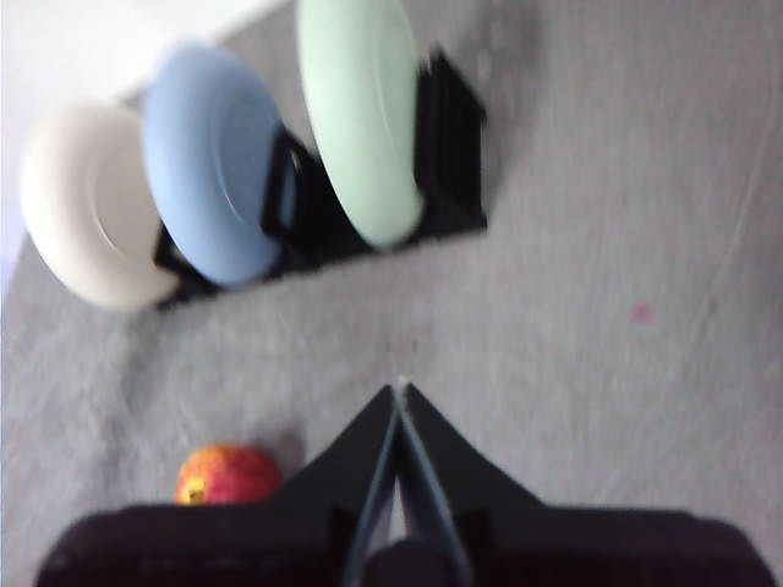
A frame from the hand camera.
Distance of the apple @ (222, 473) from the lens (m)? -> It's 0.398 meters away.
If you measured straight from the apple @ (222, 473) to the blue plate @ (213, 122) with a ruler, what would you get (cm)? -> I'd say 25.3 centimeters.
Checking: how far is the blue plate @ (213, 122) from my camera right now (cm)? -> Close to 39.8 centimeters.
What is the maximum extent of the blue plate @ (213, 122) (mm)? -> I'd guess 171 millimeters.
